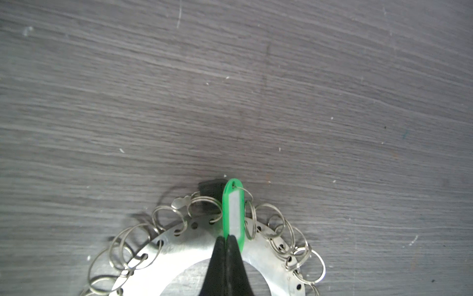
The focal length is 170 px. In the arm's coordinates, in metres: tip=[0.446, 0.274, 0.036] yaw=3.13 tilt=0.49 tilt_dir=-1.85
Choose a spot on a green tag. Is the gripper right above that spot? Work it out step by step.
Green tag: at (234, 194)
Spot straight below the gripper: (220, 231)
Error right in the picture ≈ 0.007 m
Error up in the picture ≈ 0.025 m
Picture right, in the arm's axes = (cos(yaw), sin(yaw)) = (cos(3.13), sin(3.13)) = (-1.000, 0.012)
Picture up, in the arm's axes = (-sin(yaw), cos(yaw)) = (-0.012, -1.000)
Move = error right × picture right + error up × picture up = 0.007 × (-1.000, 0.012) + 0.025 × (-0.012, -1.000) = (-0.007, -0.025) m
Target = tip + move = (0.446, 0.274) + (-0.007, -0.025) = (0.439, 0.249) m
Distance to move = √((-0.007)² + (-0.025)²) = 0.026 m
Lined up (within 0.02 m)? 0.026 ≥ 0.02, so no
